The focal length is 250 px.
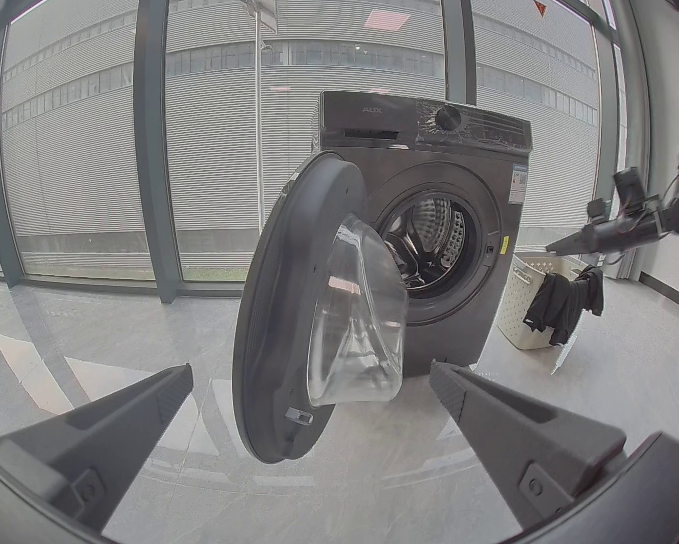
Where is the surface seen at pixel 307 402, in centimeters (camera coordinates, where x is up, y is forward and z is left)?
(-14.3, 26.2, 3.2)

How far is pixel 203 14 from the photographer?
0.70 m

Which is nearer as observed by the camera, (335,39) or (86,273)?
(335,39)

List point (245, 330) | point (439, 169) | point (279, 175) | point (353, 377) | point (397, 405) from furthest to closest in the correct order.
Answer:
point (279, 175) → point (397, 405) → point (439, 169) → point (353, 377) → point (245, 330)

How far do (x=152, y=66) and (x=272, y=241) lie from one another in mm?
1254

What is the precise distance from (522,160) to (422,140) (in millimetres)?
319

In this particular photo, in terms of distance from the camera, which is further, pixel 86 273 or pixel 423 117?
pixel 86 273

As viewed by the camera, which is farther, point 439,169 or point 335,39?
point 335,39

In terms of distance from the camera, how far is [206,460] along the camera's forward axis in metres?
0.52

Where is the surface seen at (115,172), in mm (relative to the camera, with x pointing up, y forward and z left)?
(487, 927, 1143)

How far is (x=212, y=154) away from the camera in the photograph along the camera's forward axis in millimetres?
1008

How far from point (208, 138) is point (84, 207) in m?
0.87

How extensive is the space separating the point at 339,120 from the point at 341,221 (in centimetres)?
30.7

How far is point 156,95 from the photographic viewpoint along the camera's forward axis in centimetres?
78.5

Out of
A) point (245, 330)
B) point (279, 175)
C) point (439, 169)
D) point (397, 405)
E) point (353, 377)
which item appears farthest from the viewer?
point (279, 175)

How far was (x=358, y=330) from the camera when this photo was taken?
0.906ft

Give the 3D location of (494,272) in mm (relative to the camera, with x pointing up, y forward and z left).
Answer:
(-9, 704, -463)

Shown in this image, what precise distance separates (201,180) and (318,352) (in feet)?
3.75

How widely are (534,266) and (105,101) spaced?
7.360ft

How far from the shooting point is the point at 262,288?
0.609 ft

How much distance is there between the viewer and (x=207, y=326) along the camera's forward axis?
101.1 centimetres

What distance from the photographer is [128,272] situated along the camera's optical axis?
1.16 m

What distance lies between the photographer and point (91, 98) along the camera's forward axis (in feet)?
2.38
